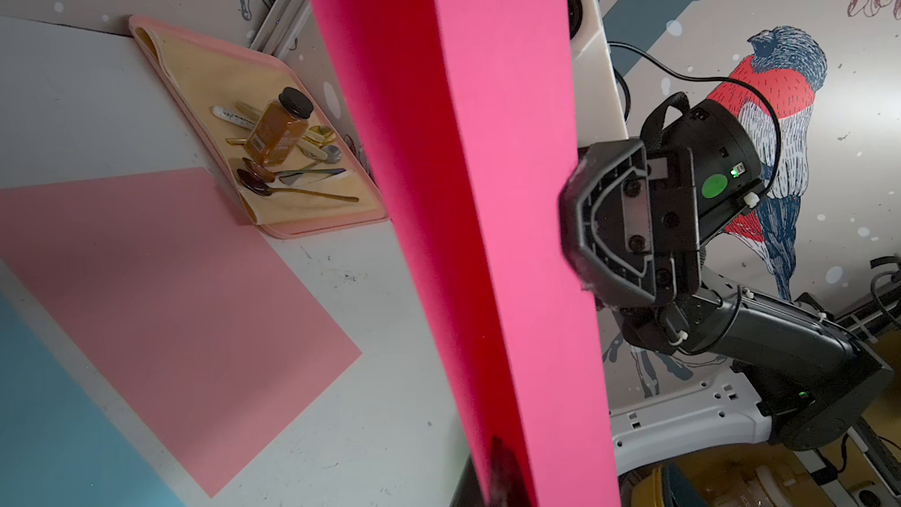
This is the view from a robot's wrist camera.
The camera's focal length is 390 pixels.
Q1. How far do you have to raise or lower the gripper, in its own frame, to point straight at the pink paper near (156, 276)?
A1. down by 10.5 cm

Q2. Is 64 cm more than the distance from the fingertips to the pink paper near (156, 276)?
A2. yep

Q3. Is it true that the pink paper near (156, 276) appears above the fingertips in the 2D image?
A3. yep

